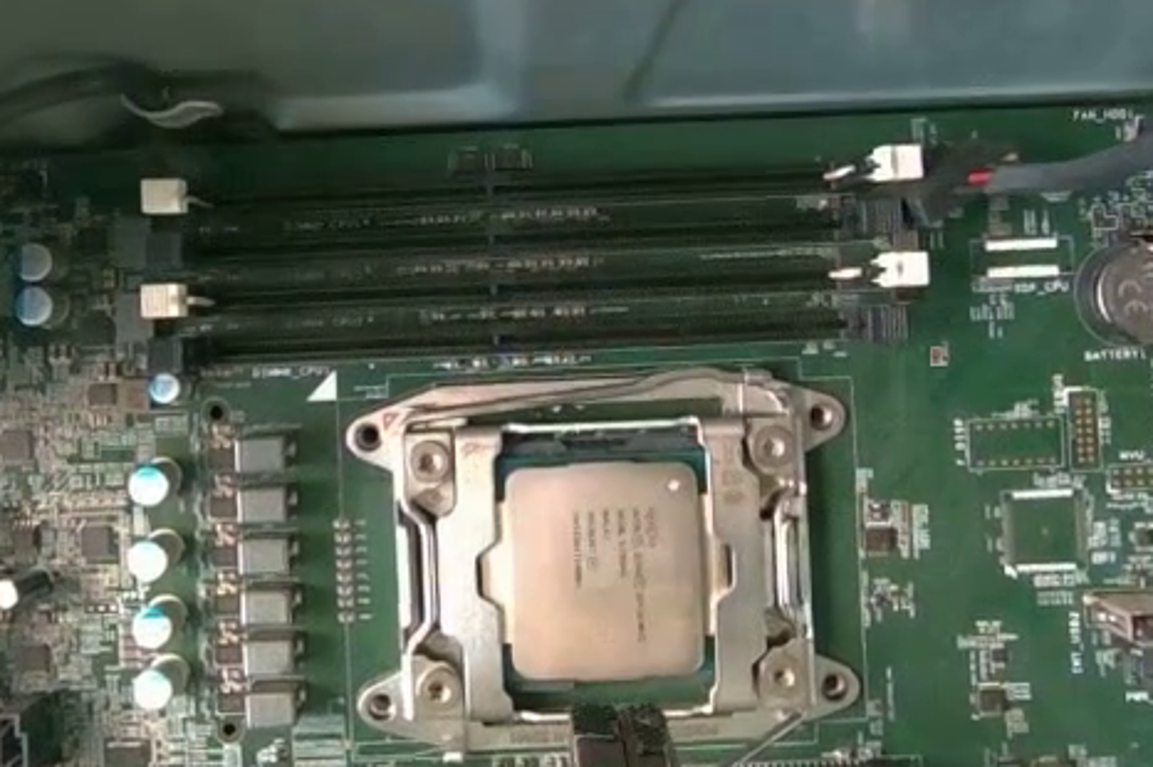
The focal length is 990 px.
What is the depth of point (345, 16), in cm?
14.7
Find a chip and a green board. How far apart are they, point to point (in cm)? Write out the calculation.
Chip: pixel (602, 535), depth ≈ 19.6 cm
Green board: pixel (1025, 461), depth ≈ 20.4 cm
Difference across the image ≈ 9.0 cm
Depth difference = 20.4 - 19.6 = 0.8 cm
Straight-line distance = sqrt(difference across the image^2 + depth difference^2) = sqrt(9.0^2 + 0.8^2) = 9.0 cm
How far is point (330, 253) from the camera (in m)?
0.204
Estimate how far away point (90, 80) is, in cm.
16.7
